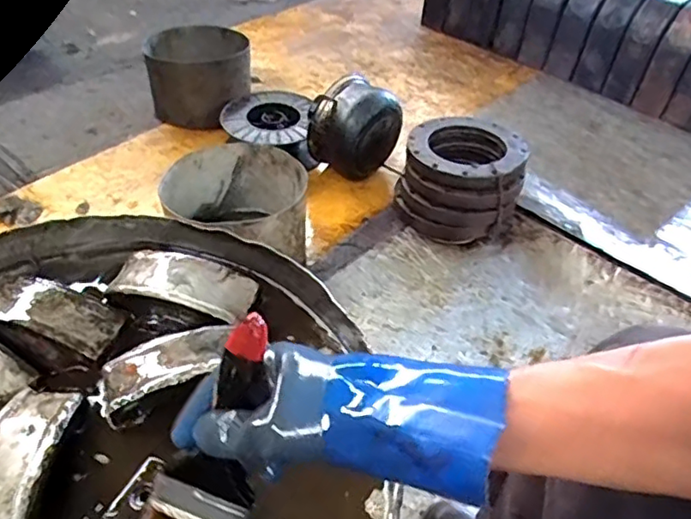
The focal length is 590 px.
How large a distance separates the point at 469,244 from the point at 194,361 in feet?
2.714

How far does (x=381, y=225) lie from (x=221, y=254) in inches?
24.67

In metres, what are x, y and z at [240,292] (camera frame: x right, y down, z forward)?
(-0.113, 0.035, 0.637)

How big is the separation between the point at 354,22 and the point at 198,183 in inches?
47.91

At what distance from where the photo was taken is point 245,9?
2.147 meters

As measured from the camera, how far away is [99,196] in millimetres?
1331

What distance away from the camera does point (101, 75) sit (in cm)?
174.1

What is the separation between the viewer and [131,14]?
82.07 inches

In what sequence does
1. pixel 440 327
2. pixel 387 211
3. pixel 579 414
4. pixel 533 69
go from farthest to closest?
pixel 533 69, pixel 387 211, pixel 440 327, pixel 579 414

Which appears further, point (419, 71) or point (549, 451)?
point (419, 71)

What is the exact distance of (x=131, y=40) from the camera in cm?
192.1

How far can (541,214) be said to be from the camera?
136.0 cm

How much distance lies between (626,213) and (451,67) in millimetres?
803

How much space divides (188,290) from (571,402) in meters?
0.408

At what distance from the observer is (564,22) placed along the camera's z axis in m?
1.881

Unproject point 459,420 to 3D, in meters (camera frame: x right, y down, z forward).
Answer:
(0.062, 0.088, 0.323)

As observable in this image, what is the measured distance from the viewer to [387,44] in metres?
2.058

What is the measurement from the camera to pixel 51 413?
1.729 feet

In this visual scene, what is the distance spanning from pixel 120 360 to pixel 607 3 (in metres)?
1.887

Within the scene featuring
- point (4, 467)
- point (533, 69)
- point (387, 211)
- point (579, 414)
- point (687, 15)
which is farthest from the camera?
point (533, 69)

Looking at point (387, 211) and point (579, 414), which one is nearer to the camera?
point (579, 414)

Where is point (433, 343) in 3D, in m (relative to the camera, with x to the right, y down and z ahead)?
(0.160, 0.153, 1.079)
